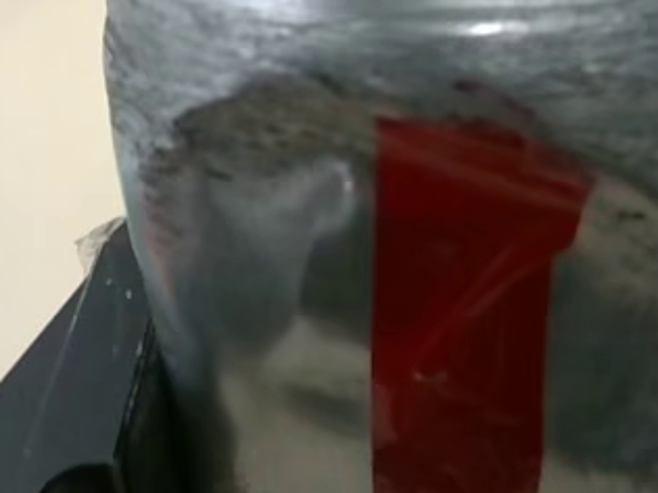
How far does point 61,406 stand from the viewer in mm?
63

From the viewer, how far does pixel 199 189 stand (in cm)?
5.6

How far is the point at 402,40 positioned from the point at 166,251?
0.073 feet

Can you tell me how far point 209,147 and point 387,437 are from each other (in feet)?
0.078

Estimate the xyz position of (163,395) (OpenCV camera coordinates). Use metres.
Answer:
(-0.013, 0.012, 0.069)

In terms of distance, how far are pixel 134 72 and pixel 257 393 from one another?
2.5 cm

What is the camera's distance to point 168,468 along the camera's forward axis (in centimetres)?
7.0

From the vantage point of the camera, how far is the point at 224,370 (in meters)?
0.061

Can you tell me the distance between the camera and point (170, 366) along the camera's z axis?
0.067 metres

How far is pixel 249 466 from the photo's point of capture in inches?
2.59

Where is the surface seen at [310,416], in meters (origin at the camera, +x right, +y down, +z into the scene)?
(-0.001, 0.012, 0.060)

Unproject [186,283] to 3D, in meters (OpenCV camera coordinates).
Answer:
(-0.010, 0.003, 0.059)

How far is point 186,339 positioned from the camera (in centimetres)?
6.2

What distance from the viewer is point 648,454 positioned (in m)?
0.061

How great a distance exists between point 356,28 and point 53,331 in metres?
0.037

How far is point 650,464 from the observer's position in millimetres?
62
